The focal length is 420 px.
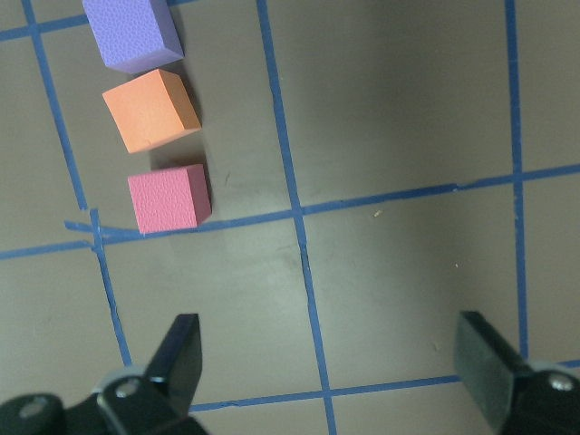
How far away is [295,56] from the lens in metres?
0.433

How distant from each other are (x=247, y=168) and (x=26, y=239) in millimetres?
277

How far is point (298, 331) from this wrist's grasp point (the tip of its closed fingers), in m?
0.363

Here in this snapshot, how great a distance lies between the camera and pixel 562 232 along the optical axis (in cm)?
46.5

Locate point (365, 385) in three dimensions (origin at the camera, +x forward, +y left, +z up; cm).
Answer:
(52.2, -8.4, -20.9)

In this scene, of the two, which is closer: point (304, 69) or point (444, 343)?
point (304, 69)

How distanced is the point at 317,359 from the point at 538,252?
282mm

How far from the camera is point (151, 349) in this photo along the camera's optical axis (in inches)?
20.58

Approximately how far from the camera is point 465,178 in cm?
45.6

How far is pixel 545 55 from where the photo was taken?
42.3cm

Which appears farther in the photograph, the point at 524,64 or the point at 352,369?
the point at 352,369

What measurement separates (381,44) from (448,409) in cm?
43.6

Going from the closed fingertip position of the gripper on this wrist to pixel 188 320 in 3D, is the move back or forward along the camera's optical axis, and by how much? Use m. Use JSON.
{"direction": "back", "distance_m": 0.022}

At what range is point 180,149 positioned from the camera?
461 mm

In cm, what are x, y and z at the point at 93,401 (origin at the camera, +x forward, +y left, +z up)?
(10.0, 4.8, -4.4)

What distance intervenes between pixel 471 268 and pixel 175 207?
1.084 feet

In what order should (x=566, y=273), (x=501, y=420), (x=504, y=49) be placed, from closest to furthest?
(x=501, y=420) → (x=504, y=49) → (x=566, y=273)

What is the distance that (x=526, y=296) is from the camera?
19.09 inches

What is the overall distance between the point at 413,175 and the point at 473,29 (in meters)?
0.155

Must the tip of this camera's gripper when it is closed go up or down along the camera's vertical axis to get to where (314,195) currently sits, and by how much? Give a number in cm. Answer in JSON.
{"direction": "up", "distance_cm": 6.2}

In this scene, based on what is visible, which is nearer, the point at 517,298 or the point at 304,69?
the point at 304,69

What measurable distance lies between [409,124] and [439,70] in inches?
2.40

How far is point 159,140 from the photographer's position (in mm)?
401

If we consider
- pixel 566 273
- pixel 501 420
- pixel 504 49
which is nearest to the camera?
pixel 501 420

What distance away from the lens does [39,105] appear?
0.455 m

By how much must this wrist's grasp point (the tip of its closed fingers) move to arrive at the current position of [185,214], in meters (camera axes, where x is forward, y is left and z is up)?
(0.258, 0.122, 0.040)

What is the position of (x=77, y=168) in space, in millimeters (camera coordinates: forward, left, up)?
(471, 245, 54)
